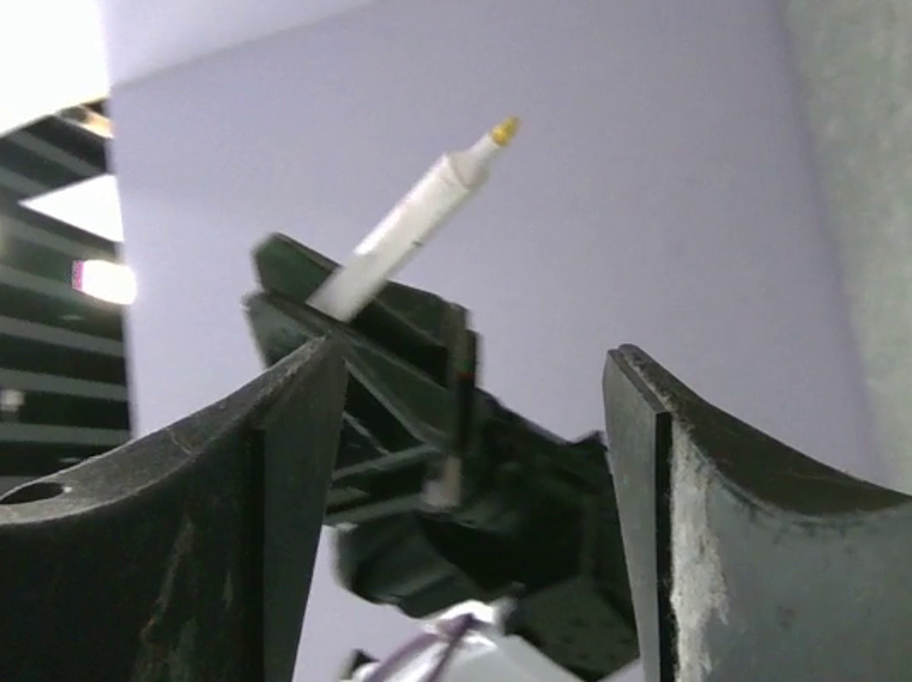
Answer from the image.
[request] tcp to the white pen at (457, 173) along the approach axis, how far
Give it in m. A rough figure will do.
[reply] 0.08 m.
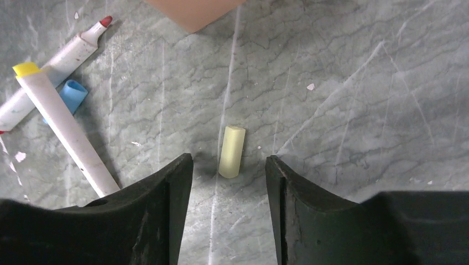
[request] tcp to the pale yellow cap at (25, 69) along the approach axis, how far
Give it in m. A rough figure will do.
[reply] 0.03 m.
